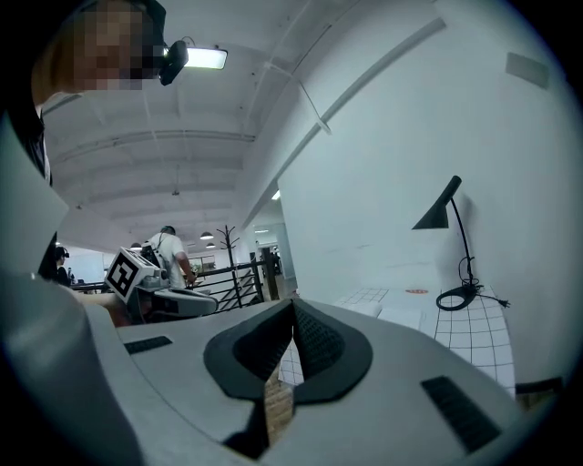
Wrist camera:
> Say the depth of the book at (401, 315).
42.7 centimeters
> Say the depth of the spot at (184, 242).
481.3 centimeters
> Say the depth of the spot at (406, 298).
52.9 centimeters
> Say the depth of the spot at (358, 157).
82.7 centimeters
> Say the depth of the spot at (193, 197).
406.4 centimeters
